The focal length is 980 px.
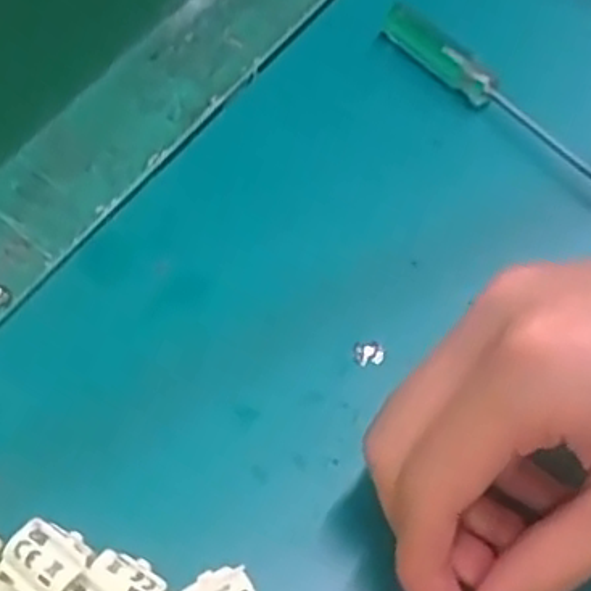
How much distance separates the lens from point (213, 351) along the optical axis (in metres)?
0.340

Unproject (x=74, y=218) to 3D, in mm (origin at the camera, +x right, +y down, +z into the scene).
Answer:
(-82, -29, 365)

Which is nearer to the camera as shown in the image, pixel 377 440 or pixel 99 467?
pixel 377 440

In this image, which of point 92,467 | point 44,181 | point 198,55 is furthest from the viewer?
point 198,55

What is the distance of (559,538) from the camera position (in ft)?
0.865

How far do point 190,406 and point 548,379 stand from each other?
0.130 m

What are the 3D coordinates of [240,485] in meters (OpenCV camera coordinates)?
(-0.018, 0.062, 0.314)

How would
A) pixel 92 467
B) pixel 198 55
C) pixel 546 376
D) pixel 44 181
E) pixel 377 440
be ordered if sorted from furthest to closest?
pixel 198 55, pixel 44 181, pixel 92 467, pixel 377 440, pixel 546 376

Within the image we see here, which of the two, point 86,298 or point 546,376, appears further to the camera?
point 86,298

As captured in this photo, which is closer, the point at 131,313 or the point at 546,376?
the point at 546,376

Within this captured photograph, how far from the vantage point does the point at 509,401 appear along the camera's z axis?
0.245 meters

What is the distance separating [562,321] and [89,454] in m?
0.157

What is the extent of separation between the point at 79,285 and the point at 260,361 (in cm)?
6.9

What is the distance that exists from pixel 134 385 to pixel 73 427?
0.025 meters

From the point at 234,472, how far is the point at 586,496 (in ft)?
0.367

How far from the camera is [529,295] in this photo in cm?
25.7

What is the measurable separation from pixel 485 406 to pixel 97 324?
5.80 inches

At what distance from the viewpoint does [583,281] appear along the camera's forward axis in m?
0.262

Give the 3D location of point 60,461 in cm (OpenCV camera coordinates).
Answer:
(-7.6, 5.4, 31.2)

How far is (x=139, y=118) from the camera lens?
39.1cm

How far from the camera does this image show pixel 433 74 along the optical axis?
1.364 feet

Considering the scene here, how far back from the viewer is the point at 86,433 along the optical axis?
0.315m

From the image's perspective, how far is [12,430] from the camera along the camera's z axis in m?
0.313
